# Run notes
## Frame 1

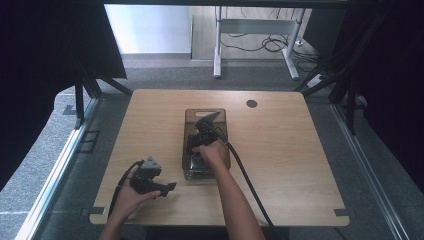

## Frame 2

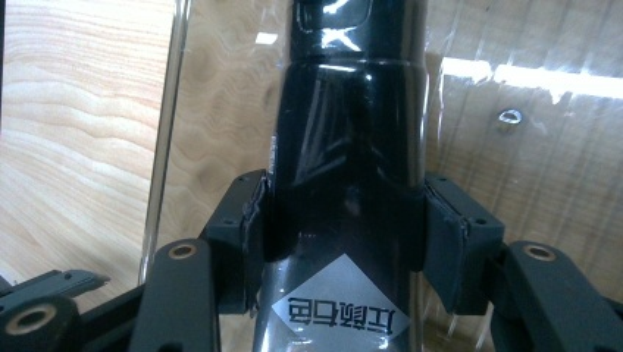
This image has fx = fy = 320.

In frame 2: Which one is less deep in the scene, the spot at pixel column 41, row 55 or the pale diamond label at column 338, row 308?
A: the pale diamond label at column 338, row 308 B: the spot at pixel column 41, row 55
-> A: the pale diamond label at column 338, row 308
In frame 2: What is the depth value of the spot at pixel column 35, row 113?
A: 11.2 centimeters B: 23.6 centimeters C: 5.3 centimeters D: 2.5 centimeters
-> B: 23.6 centimeters
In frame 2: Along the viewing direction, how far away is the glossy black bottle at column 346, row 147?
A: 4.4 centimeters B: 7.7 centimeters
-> B: 7.7 centimeters
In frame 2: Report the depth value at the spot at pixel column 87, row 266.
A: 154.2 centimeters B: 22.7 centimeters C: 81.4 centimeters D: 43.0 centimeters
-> B: 22.7 centimeters
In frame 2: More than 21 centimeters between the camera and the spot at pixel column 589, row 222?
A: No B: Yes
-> A: No
